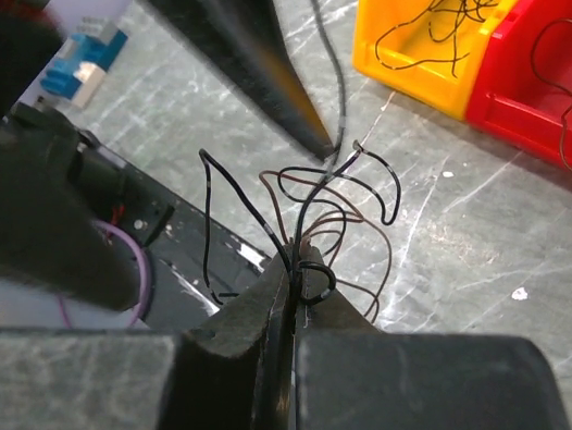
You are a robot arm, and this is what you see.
(1) Estimate depth: the point at (523, 408).
a: 2.9 centimeters
b: 5.4 centimeters
Solution: a
(2) Estimate depth: the point at (245, 248).
a: 40.6 centimeters
b: 22.4 centimeters
Solution: a
(3) Estimate depth: the point at (187, 188).
a: 47.3 centimeters
b: 28.6 centimeters
c: 17.3 centimeters
Solution: a
(4) Estimate depth: the point at (490, 355).
a: 3.2 centimeters
b: 1.9 centimeters
c: 5.5 centimeters
d: 1.1 centimeters
Solution: a
